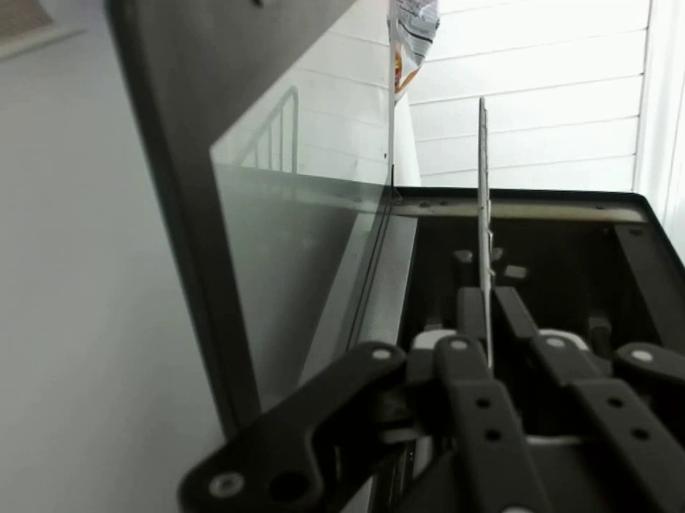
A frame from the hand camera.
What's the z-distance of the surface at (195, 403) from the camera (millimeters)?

181 mm

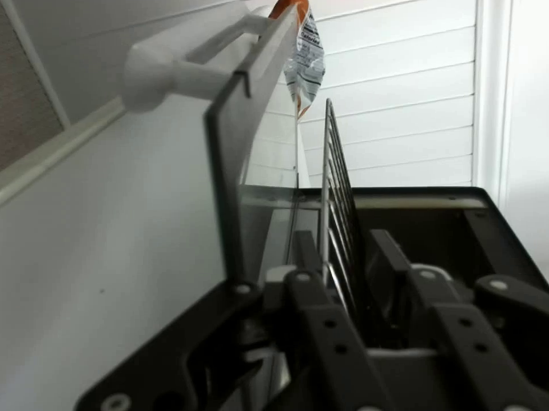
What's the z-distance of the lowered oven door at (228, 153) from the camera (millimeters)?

112 mm

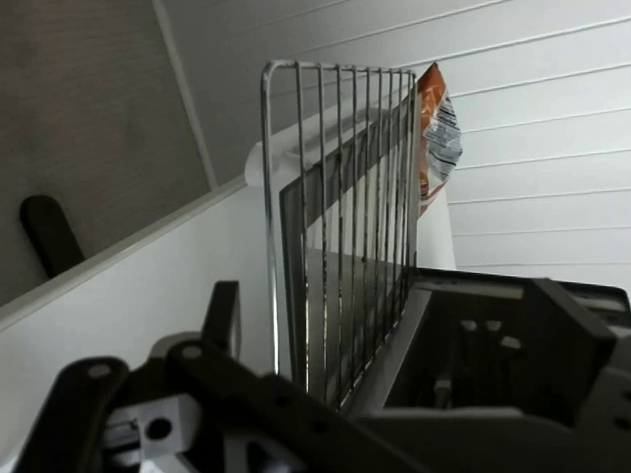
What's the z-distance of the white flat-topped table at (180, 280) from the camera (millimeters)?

244 mm

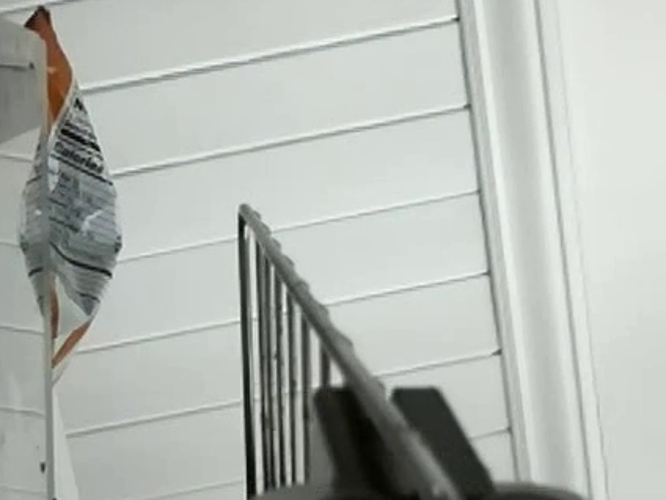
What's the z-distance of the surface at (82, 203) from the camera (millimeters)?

473 mm

